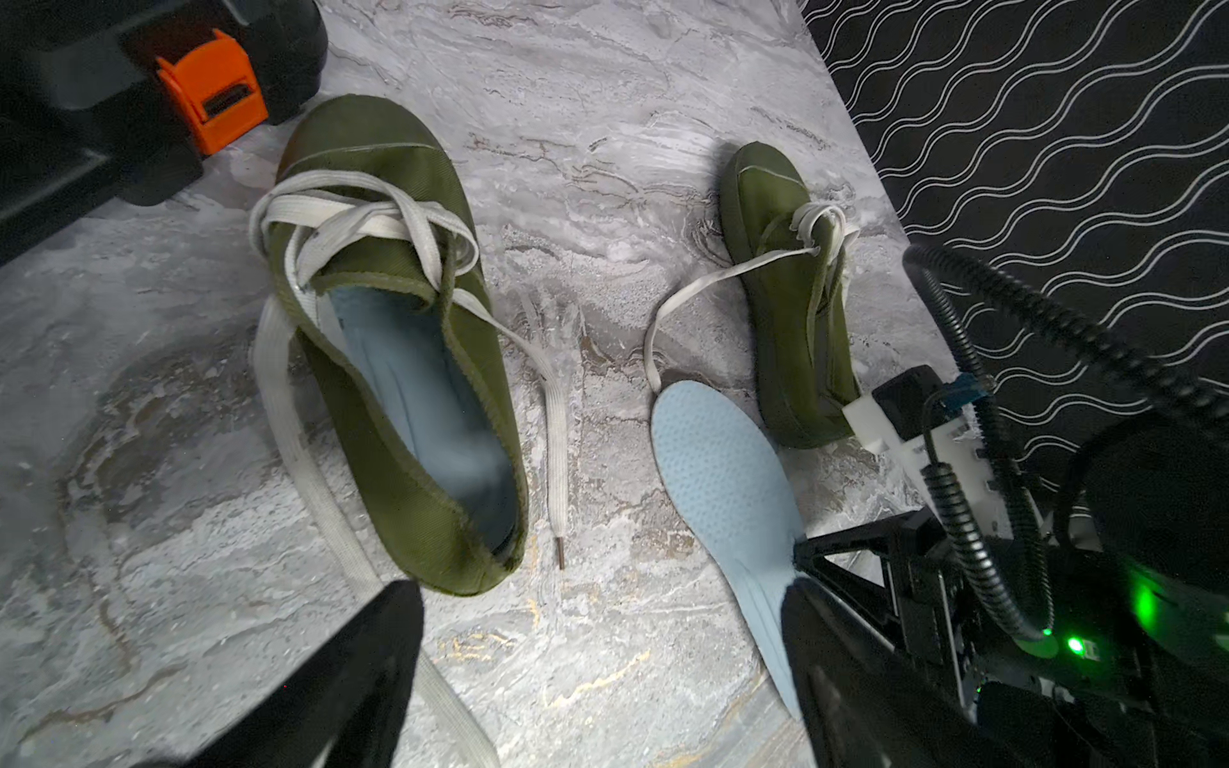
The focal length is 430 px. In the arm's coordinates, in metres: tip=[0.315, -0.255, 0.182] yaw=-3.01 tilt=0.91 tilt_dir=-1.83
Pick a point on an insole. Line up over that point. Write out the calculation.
Insole: at (723, 475)
Spot straight below the gripper: (501, 572)
Gap right in the image ≈ 0.178 m
Gap up in the image ≈ 0.051 m
Image right, in the arm's axes = (cos(yaw), sin(yaw)) = (cos(-3.01), sin(-3.01)) = (-0.991, -0.131)
Image up, in the arm's axes = (-sin(yaw), cos(yaw)) = (0.131, -0.991)
Move = gap right × image right + gap up × image up = 0.178 × (-0.991, -0.131) + 0.051 × (0.131, -0.991) = (-0.170, -0.074) m
Goal = tip + move = (0.315, -0.255) + (-0.170, -0.074) = (0.145, -0.329) m
Distance to move = √((-0.170)² + (-0.074)²) = 0.185 m
Lined up before moving (within 0.02 m)? 0.185 ≥ 0.02, so no
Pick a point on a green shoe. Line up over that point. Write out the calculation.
Green shoe: at (365, 241)
Spot straight below the gripper: (501, 572)
Gap right in the image ≈ -0.070 m
Gap up in the image ≈ 0.122 m
Image right, in the arm's axes = (cos(yaw), sin(yaw)) = (cos(-3.01), sin(-3.01)) = (-0.991, -0.131)
Image up, in the arm's axes = (-sin(yaw), cos(yaw)) = (0.131, -0.991)
Move = gap right × image right + gap up × image up = -0.070 × (-0.991, -0.131) + 0.122 × (0.131, -0.991) = (0.085, -0.112) m
Goal = tip + move = (0.315, -0.255) + (0.085, -0.112) = (0.400, -0.367) m
Distance to move = √(0.085² + (-0.112)²) = 0.141 m
Lined up before moving (within 0.02 m)? 0.141 ≥ 0.02, so no
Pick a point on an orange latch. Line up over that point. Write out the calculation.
Orange latch: at (211, 81)
Spot straight below the gripper: (501, 572)
Gap right in the image ≈ -0.145 m
Gap up in the image ≈ 0.197 m
Image right, in the arm's axes = (cos(yaw), sin(yaw)) = (cos(-3.01), sin(-3.01)) = (-0.991, -0.131)
Image up, in the arm's axes = (-sin(yaw), cos(yaw)) = (0.131, -0.991)
Move = gap right × image right + gap up × image up = -0.145 × (-0.991, -0.131) + 0.197 × (0.131, -0.991) = (0.170, -0.176) m
Goal = tip + move = (0.315, -0.255) + (0.170, -0.176) = (0.485, -0.431) m
Distance to move = √(0.170² + (-0.176)²) = 0.245 m
Lined up before moving (within 0.02 m)? 0.245 ≥ 0.02, so no
